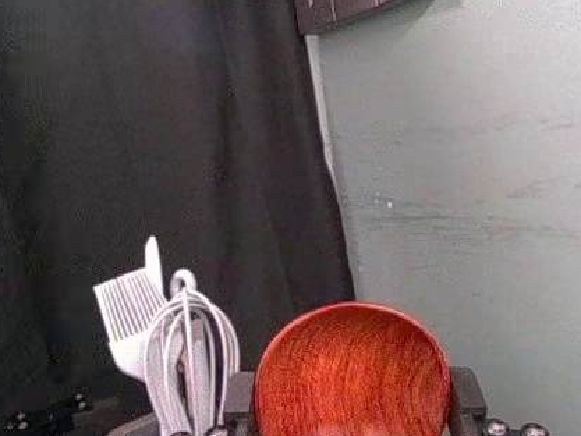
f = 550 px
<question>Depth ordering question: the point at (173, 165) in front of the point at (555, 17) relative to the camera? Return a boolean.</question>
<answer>false</answer>
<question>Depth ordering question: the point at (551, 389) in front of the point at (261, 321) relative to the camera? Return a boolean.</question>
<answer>true</answer>
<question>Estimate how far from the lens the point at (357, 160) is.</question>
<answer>89.9 cm</answer>
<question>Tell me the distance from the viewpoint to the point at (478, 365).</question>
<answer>82.4 cm</answer>
